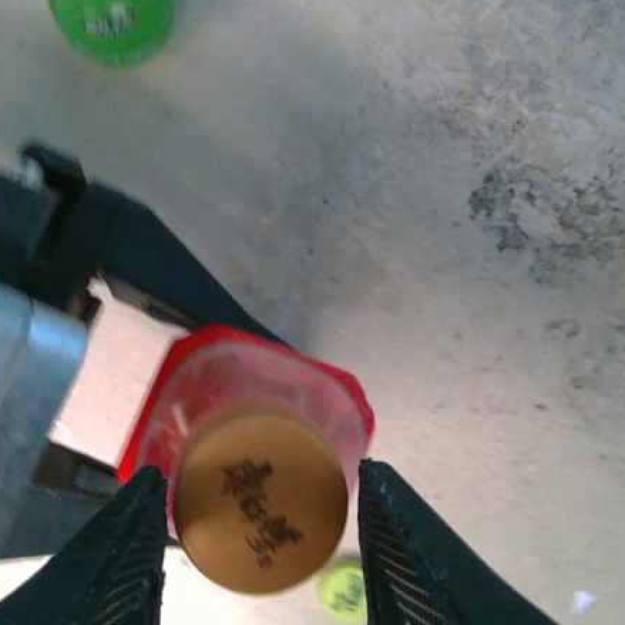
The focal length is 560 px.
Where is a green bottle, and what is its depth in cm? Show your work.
Pixel: (114, 10)
Endpoints: (54, 15), (172, 15)
Span in the image = 172 - 54 = 118 px
True span ≈ 6.2 cm
Depth = focal length * true span / span in the image = 560 * 6.2 / 118 = 29.4 cm
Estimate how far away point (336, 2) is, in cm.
33.5
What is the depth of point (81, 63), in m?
0.325
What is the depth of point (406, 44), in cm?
33.4
